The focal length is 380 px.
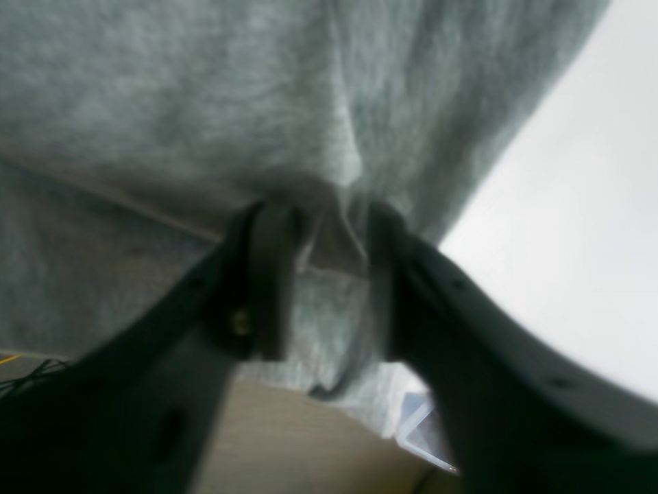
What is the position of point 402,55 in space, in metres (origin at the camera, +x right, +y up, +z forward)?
(0.020, 0.051, 0.099)

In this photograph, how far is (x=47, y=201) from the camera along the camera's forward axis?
108mm

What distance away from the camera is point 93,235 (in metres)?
0.113

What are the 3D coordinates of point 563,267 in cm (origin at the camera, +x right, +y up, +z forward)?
(9.9, -0.9, 15.8)

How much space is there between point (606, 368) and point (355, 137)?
7.00 inches

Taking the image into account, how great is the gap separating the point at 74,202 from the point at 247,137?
0.055 metres

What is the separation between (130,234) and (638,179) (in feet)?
0.626

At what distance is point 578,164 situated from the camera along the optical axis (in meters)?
0.142

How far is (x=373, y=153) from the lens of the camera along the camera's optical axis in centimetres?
10.6

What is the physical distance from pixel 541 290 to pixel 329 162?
0.375 ft

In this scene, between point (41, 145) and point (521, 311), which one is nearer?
point (41, 145)

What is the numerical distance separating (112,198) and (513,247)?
14.4 centimetres

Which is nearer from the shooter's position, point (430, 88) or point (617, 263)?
point (430, 88)

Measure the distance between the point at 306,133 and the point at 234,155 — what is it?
0.84 inches

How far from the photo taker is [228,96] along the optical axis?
10.2cm

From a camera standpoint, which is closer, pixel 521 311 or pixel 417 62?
pixel 417 62

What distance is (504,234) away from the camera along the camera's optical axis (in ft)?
0.484

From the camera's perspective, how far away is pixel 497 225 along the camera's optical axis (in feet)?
0.476

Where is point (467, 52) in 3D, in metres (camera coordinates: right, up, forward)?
(0.037, 0.051, 0.099)

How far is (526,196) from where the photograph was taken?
0.469 feet

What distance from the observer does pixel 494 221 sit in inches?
5.69
